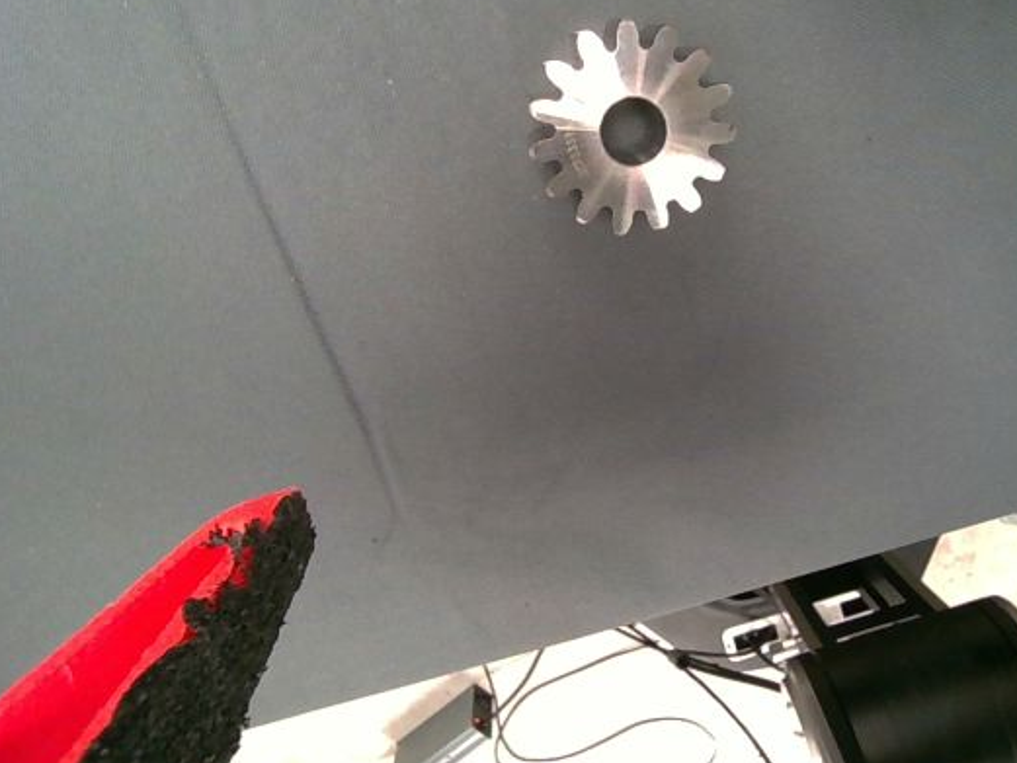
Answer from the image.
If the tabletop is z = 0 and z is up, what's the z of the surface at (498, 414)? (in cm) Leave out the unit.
0.0
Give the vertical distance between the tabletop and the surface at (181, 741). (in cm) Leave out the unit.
17.1
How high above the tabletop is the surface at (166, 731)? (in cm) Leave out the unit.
17.2
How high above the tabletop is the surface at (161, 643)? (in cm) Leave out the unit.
16.9
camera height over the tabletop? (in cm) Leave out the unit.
22.6
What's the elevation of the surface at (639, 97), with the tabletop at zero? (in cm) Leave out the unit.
3.1
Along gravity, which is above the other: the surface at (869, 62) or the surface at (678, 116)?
surface at (678, 116)
